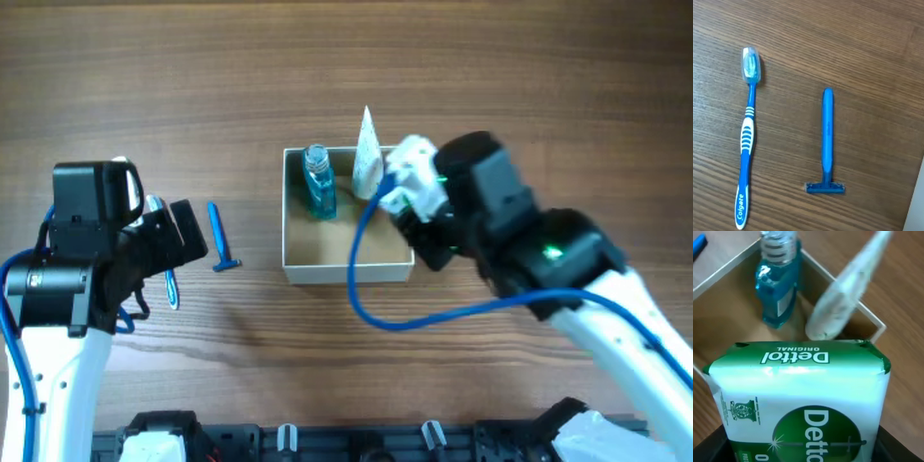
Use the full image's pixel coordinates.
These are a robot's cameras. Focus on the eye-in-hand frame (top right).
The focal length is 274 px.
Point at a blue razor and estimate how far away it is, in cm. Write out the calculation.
Pixel: (826, 144)
Edges: (824, 88), (824, 193)
Size in the image = 193 - 88 = 105 px
Physical size ≈ 11.3 cm
Depth = focal length * physical size / size in the image = 274 * 11.3 / 105 = 29.5 cm
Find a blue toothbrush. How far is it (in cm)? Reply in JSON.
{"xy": [748, 138], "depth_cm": 28.2}
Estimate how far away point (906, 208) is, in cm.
30.9
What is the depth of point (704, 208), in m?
0.287
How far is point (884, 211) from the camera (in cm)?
30.7
